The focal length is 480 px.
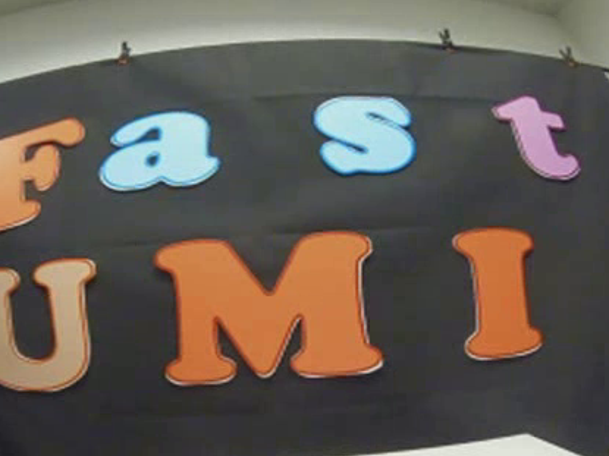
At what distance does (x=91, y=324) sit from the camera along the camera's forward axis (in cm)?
79.1

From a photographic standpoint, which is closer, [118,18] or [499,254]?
[499,254]

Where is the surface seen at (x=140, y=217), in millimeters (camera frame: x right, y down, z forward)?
(-309, -30, 854)

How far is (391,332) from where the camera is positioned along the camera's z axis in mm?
794

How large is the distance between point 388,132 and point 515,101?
0.950ft

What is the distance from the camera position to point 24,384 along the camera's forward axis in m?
0.769

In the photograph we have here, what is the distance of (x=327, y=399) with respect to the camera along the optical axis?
2.549 feet

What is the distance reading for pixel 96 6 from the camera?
1404mm

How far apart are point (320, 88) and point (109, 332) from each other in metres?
0.722

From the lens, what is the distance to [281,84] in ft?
3.306

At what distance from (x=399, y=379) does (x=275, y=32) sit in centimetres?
125.0

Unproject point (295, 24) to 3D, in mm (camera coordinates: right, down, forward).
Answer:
(-19, -794, 1458)

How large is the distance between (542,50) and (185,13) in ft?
4.265

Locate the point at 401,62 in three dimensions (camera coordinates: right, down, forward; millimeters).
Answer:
(224, -446, 1020)

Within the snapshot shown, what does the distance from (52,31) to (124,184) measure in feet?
3.179

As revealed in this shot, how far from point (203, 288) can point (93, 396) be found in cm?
32.3

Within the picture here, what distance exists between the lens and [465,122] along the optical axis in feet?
2.959

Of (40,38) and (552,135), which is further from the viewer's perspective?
(40,38)

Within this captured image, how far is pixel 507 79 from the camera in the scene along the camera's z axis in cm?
92.5

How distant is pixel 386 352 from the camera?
0.786m
